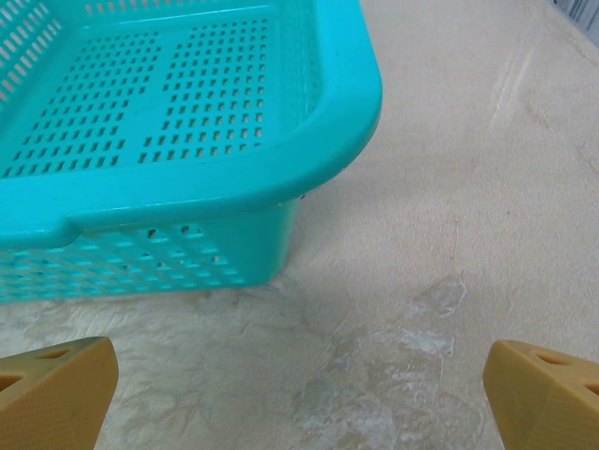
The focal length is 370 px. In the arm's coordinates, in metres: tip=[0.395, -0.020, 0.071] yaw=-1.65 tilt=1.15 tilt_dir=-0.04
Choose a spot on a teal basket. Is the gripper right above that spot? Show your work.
Teal basket: at (169, 127)
Going straight down, the gripper lands at: (312, 408)
Gap right in the image ≈ -0.088 m
Gap up in the image ≈ 0.163 m
Image right, in the arm's axes = (cos(yaw), sin(yaw)) = (cos(-1.65), sin(-1.65)) = (-0.079, -0.997)
Image up, in the arm's axes = (-sin(yaw), cos(yaw)) = (0.997, -0.079)
Move = gap right × image right + gap up × image up = -0.088 × (-0.079, -0.997) + 0.163 × (0.997, -0.079) = (0.169, 0.075) m
Goal = tip + move = (0.395, -0.020) + (0.169, 0.075) = (0.564, 0.055) m
Length of the move = √(0.169² + 0.075²) = 0.185 m
Lined up (within 0.02 m)? 0.185 ≥ 0.02, so no
